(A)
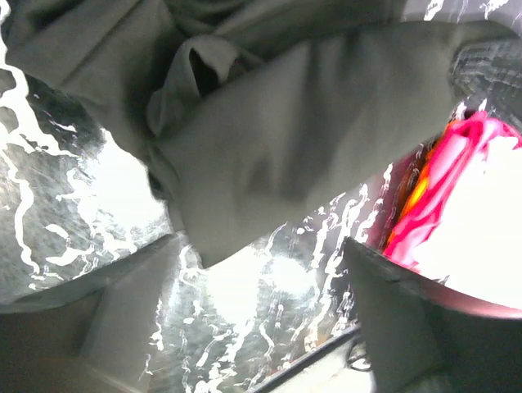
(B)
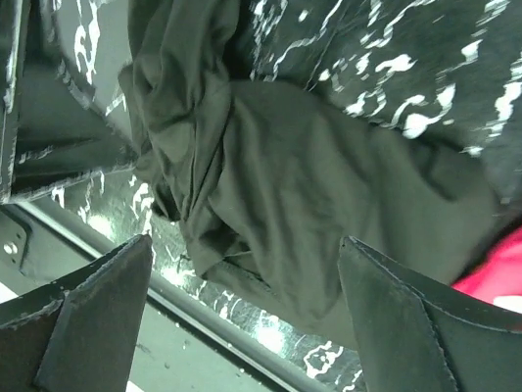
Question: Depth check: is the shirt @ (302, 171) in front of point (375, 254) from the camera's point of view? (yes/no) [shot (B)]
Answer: no

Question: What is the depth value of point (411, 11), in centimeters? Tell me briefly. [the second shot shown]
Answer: Roughly 27.6 centimeters from the viewpoint.

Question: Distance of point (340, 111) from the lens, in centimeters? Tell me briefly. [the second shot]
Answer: 30.4 centimeters or so.

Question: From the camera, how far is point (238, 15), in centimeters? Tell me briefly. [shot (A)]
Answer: Roughly 18.3 centimeters from the viewpoint.

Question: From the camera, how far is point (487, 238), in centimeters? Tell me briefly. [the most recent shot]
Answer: Somewhere near 28.9 centimeters.

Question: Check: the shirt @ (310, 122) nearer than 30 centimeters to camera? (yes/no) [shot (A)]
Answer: yes

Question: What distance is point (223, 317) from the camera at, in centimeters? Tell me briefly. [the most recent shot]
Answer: Roughly 40.1 centimeters from the viewpoint.

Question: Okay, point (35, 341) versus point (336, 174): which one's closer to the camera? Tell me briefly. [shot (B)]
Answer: Point (35, 341) is nearer.

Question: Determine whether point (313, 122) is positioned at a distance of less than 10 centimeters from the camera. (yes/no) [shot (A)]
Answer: no

